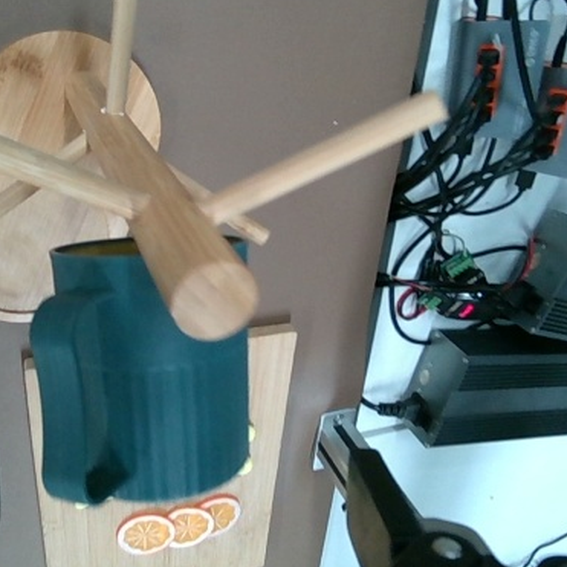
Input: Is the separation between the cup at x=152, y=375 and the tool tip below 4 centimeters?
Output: no
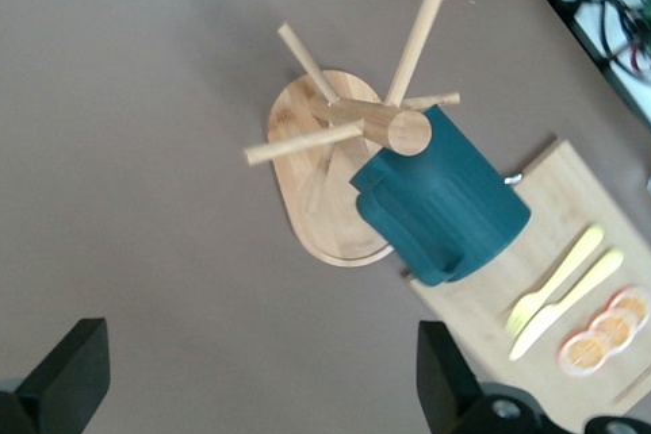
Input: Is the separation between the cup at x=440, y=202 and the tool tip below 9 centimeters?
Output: no
